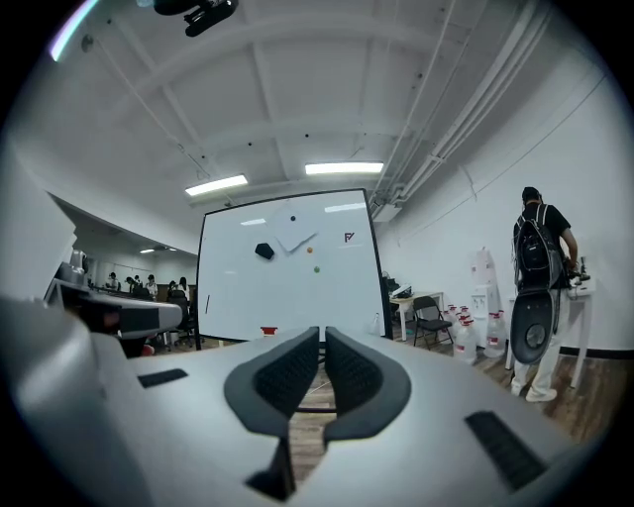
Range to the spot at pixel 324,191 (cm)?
94.9 cm

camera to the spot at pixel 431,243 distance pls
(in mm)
2796 mm

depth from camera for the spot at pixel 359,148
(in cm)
267.6 cm

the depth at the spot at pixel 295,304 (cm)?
79.7 cm

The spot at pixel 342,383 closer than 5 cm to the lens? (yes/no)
no

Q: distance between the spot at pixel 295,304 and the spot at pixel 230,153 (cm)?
337.9 cm

